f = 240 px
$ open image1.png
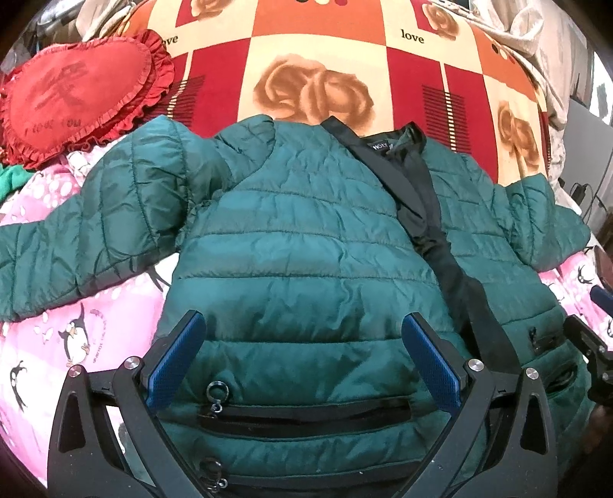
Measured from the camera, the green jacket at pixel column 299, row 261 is 0.167 m away.
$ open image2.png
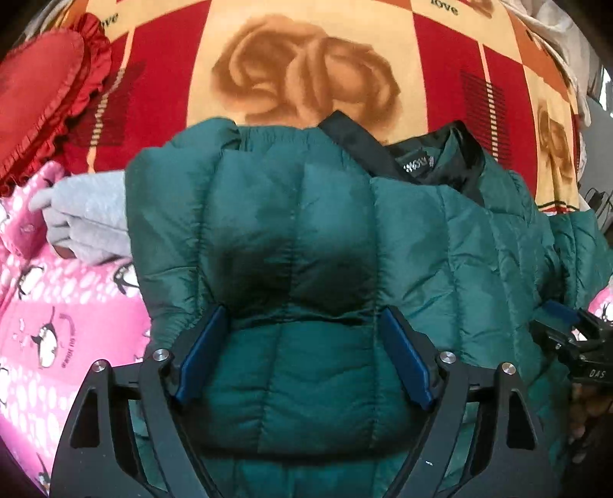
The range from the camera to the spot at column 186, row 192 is 0.113 m.
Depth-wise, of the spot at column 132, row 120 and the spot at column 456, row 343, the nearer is the spot at column 456, row 343.
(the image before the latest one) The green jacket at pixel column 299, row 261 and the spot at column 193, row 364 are 0.099 m apart.
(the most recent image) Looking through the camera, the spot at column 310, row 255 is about 0.113 m away.
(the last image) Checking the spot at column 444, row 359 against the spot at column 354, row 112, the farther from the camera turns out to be the spot at column 354, row 112.
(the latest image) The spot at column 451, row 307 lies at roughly 0.108 m from the camera.
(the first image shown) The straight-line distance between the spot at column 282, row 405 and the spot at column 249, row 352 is 0.034 m.
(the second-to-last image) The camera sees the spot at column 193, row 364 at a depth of 0.108 m.
